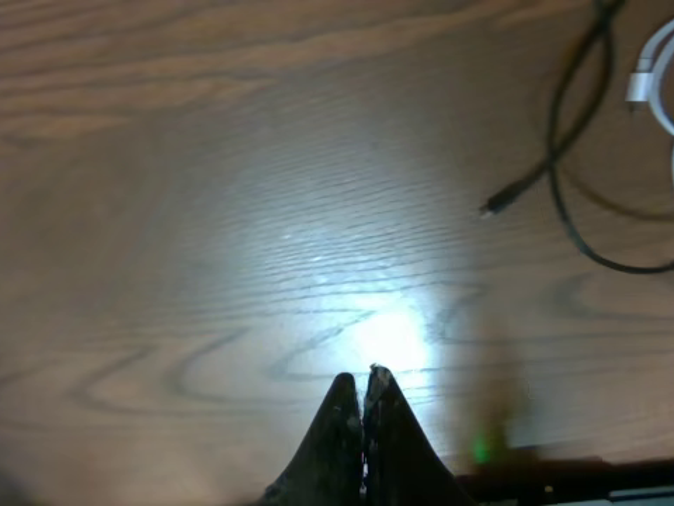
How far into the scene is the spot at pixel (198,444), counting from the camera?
0.441 m

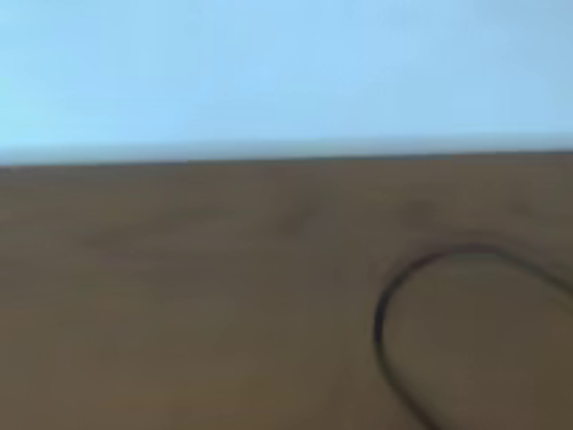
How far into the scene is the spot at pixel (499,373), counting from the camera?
0.522 m

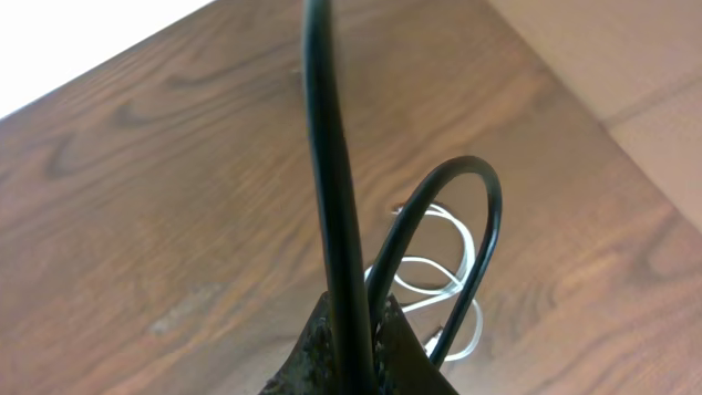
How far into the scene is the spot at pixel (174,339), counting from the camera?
0.364 m

